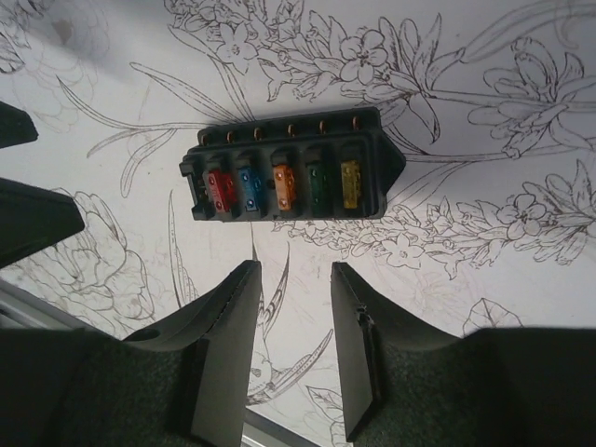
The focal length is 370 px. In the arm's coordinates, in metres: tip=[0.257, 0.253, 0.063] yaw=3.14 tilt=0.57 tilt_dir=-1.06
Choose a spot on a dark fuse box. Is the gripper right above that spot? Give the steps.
Dark fuse box: at (331, 165)
Where the gripper would land: (322, 220)
Offset right in the picture ~ 0.011 m
Offset up in the picture ~ 0.038 m
Picture right, in the arm's axes = (cos(yaw), sin(yaw)) = (cos(3.14), sin(3.14)) = (-1.000, 0.002)
Picture up, in the arm's axes = (-sin(yaw), cos(yaw)) = (-0.002, -1.000)
Move = offset right * picture right + offset up * picture up = 0.011 * (-1.000, 0.002) + 0.038 * (-0.002, -1.000) = (-0.011, -0.038) m
New position = tip + move = (0.257, 0.253) + (-0.011, -0.038) = (0.246, 0.215) m
Distance to move = sqrt((-0.011)**2 + (-0.038)**2) = 0.040 m
Lined up (within 0.02 m)? 0.040 >= 0.02, so no
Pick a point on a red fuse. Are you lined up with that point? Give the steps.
Red fuse: at (220, 182)
Where the gripper would land: (322, 220)
Offset right in the picture ~ -0.041 m
Offset up in the picture ~ 0.028 m
Picture right, in the arm's axes = (cos(yaw), sin(yaw)) = (cos(3.14), sin(3.14)) = (-1.000, 0.002)
Picture up, in the arm's axes = (-sin(yaw), cos(yaw)) = (-0.002, -1.000)
Move = offset right * picture right + offset up * picture up = -0.041 * (-1.000, 0.002) + 0.028 * (-0.002, -1.000) = (0.041, -0.028) m
New position = tip + move = (0.257, 0.253) + (0.041, -0.028) = (0.298, 0.225) m
Distance to move = sqrt(0.041**2 + (-0.028)**2) = 0.050 m
Lined up (within 0.02 m)? 0.050 >= 0.02, so no
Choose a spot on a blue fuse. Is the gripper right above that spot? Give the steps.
Blue fuse: at (251, 183)
Where the gripper would land: (322, 220)
Offset right in the picture ~ -0.025 m
Offset up in the picture ~ 0.028 m
Picture right, in the arm's axes = (cos(yaw), sin(yaw)) = (cos(3.14), sin(3.14)) = (-1.000, 0.002)
Picture up, in the arm's axes = (-sin(yaw), cos(yaw)) = (-0.002, -1.000)
Move = offset right * picture right + offset up * picture up = -0.025 * (-1.000, 0.002) + 0.028 * (-0.002, -1.000) = (0.025, -0.028) m
New position = tip + move = (0.257, 0.253) + (0.025, -0.028) = (0.282, 0.225) m
Distance to move = sqrt(0.025**2 + (-0.028)**2) = 0.038 m
Lined up (within 0.02 m)? 0.038 >= 0.02, so no
